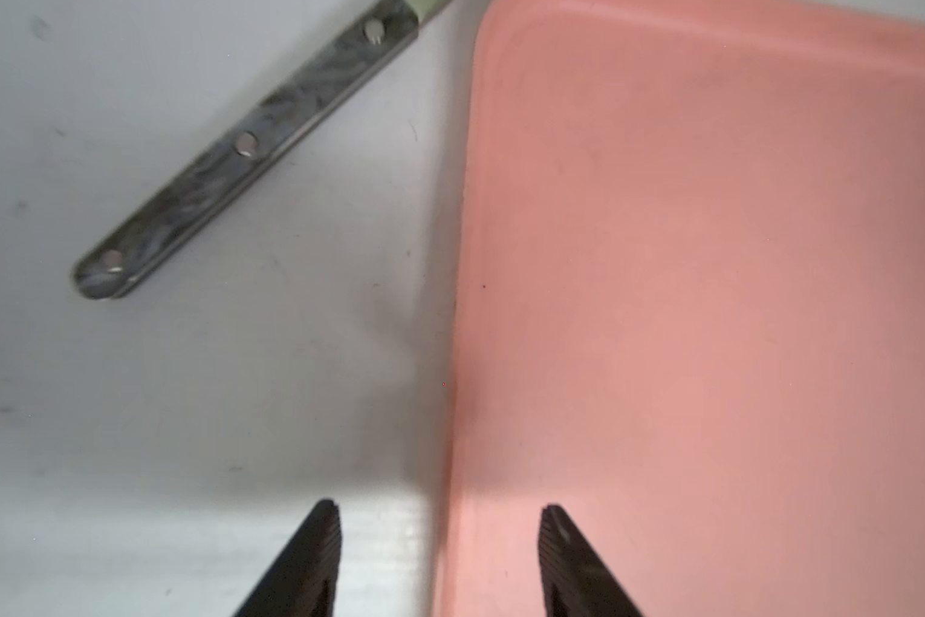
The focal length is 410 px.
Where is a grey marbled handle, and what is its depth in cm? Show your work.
Position in the image: (251, 147)
Opposite edges: (83, 294), (409, 6)
Apparent span = √((409 − 83)² + (294 − 6)²) = 435 px
Physical span ≈ 11.6 cm
Distance = focal length × physical span / apparent span = 410 × 11.6 / 435 = 10.9 cm
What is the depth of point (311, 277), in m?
0.123
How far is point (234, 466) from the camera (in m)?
0.120
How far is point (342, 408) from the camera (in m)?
0.124
